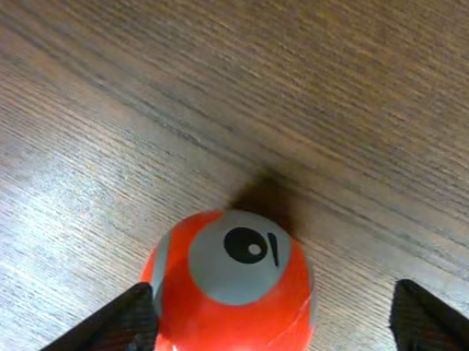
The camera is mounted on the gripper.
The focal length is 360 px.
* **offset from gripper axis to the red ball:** 1.2 cm left and 0.8 cm up.
